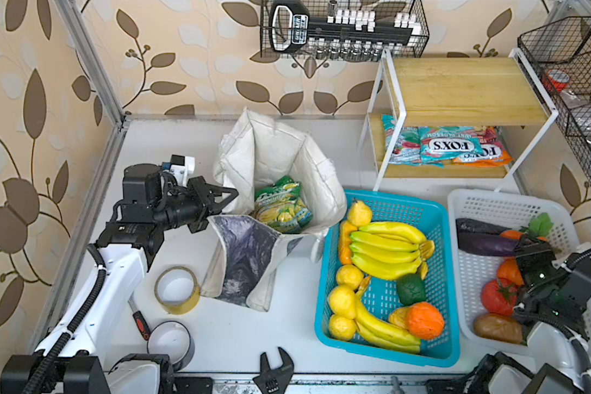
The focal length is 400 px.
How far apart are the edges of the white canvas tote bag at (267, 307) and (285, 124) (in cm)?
40.2
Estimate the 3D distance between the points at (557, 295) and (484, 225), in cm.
30.6
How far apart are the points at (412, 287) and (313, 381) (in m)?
0.273
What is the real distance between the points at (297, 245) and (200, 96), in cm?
57.8
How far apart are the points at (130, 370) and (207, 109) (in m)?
0.793
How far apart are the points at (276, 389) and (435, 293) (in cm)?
37.4
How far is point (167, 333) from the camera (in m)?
0.841
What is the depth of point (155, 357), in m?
0.682
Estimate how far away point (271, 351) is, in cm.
80.8
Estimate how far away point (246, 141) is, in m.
0.870
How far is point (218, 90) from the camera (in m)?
1.186
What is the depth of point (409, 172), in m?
0.894
